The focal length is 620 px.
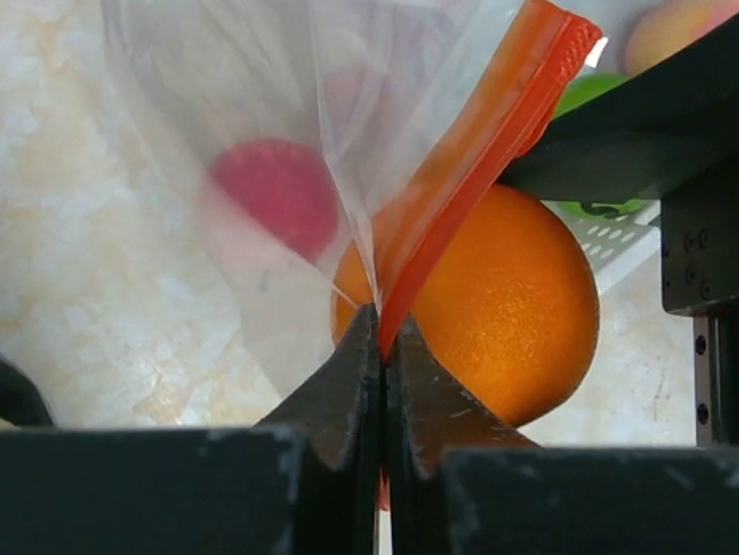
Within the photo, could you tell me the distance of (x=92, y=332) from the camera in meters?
0.412

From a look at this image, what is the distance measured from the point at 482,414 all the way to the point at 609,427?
375mm

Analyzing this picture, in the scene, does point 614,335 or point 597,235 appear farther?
point 614,335

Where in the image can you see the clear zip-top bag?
(267, 54)

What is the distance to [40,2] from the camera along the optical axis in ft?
1.277

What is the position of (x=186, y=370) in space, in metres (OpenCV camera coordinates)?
(-0.121, 0.061, 0.415)

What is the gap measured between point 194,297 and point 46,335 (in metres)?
0.100

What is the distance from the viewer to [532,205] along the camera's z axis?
0.573 feet

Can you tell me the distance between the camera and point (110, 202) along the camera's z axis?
1.323ft

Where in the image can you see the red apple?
(276, 192)

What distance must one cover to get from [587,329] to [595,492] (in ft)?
0.462

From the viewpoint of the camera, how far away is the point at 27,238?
40.5cm

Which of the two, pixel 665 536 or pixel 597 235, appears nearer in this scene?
pixel 665 536

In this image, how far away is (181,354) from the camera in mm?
414

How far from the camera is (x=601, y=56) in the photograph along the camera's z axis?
39.1 centimetres

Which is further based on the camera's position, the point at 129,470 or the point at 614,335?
the point at 614,335

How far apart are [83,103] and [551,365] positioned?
0.358 m

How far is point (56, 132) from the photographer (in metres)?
0.398

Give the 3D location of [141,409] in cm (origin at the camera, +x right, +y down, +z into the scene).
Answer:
(-15.1, 8.7, 41.8)
